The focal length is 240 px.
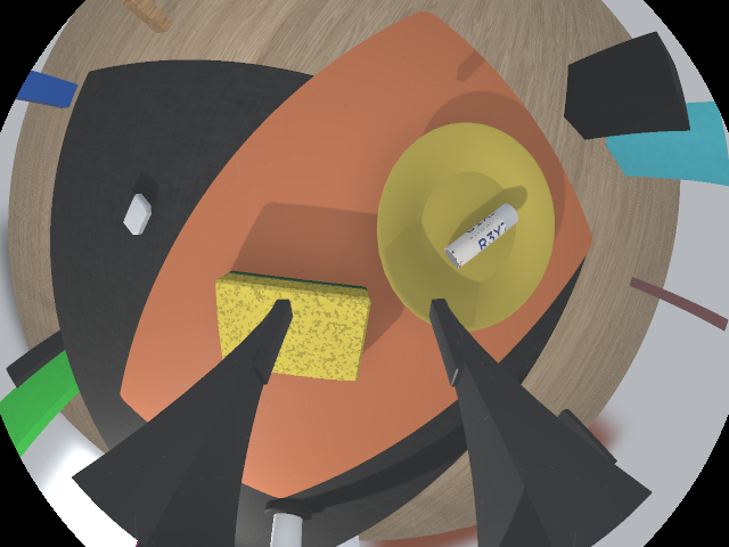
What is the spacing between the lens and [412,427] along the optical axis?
236 mm

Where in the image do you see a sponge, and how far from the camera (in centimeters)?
(312, 329), 16.2 centimeters

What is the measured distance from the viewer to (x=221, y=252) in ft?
0.548

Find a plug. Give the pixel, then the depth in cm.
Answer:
[136, 212], 14.1 cm

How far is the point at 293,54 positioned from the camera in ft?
2.531

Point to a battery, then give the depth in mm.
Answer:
(481,235), 161 mm

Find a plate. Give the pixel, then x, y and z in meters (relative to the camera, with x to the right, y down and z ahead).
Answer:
(452, 203), at (0.067, -0.053, 0.171)

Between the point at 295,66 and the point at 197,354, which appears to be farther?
the point at 295,66

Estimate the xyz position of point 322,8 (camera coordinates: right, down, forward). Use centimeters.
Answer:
(-21.3, -135.5, 69.3)

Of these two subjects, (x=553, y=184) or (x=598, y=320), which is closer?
(x=553, y=184)

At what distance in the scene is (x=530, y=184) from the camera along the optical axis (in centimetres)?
16.1

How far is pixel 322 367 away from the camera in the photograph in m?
0.171

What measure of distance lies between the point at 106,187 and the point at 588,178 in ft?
6.828

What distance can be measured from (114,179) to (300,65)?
42.57 inches

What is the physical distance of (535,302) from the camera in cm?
20.9

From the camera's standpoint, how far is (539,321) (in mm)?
219

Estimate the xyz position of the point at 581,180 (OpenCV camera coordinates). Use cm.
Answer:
(142.2, -60.8, 105.8)

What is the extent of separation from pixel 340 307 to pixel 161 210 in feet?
0.578

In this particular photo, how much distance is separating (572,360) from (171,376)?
246.8 cm

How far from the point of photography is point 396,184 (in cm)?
15.0

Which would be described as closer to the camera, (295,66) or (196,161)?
(196,161)
